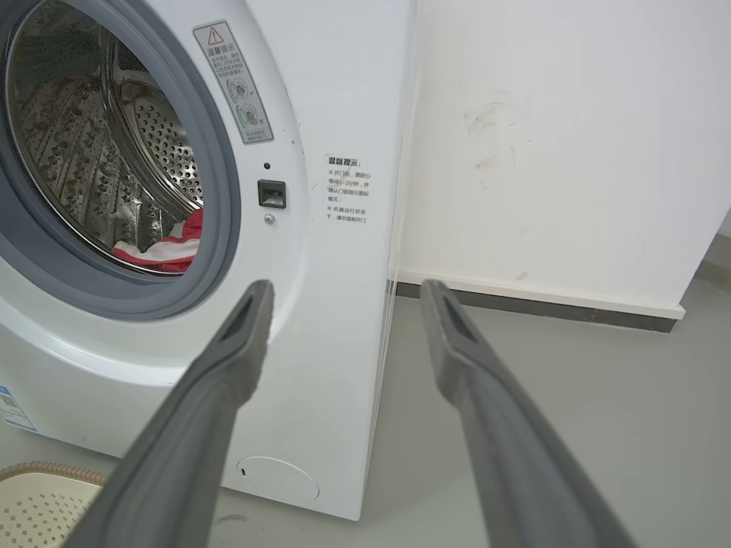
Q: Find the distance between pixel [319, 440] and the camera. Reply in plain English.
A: Pixel [319, 440] is at a depth of 42.4 centimeters.
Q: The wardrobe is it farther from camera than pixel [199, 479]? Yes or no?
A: This image doesn't seem to have a wardrobe in it.
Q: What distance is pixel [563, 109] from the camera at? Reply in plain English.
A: The picture puts pixel [563, 109] at a depth of 72.8 centimeters.
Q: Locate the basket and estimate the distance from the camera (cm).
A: [15, 507], 40.6 centimeters
